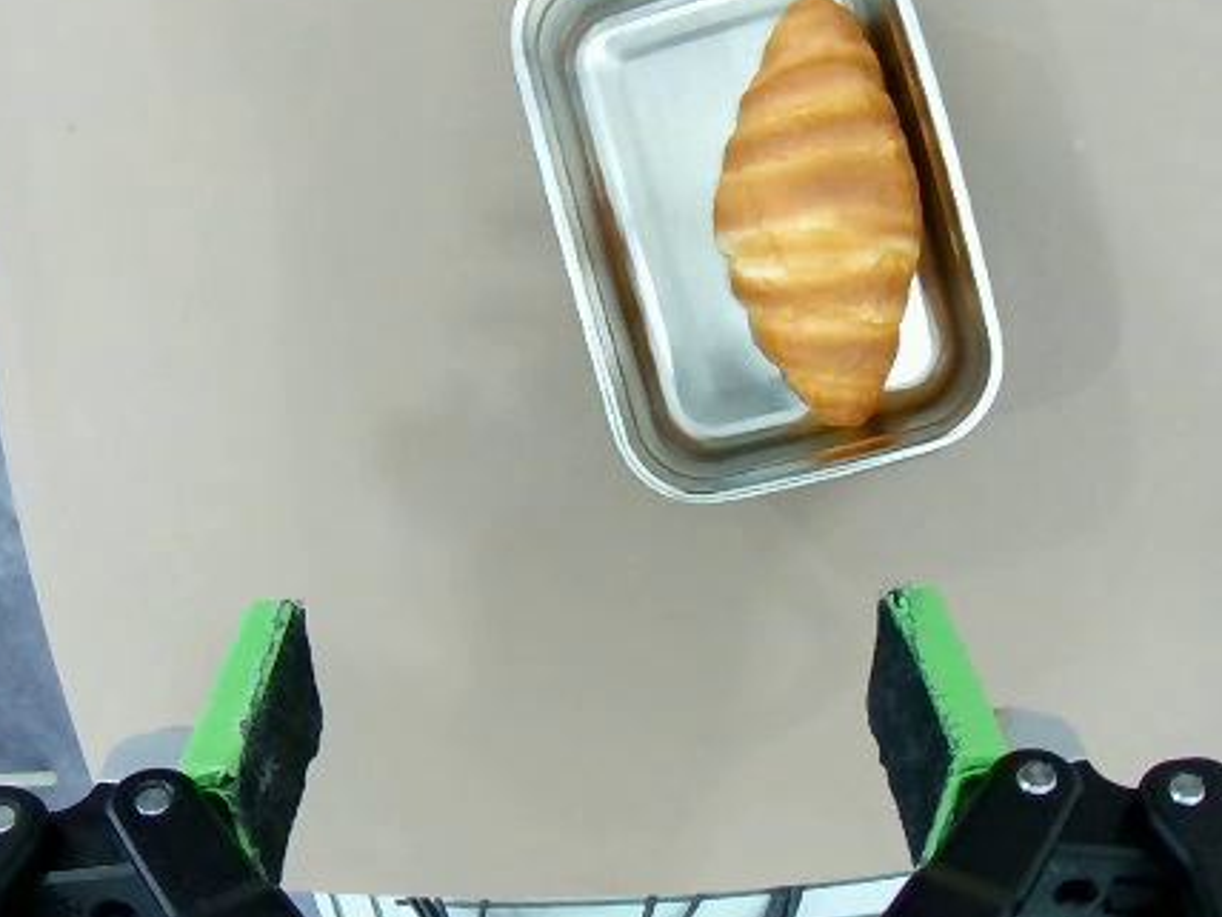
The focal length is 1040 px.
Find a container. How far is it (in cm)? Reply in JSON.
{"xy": [638, 35], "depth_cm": 37.2}
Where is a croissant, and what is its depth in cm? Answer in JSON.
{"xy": [817, 209], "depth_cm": 32.3}
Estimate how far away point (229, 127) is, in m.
0.42
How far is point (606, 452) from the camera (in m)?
0.39
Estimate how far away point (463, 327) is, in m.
0.40
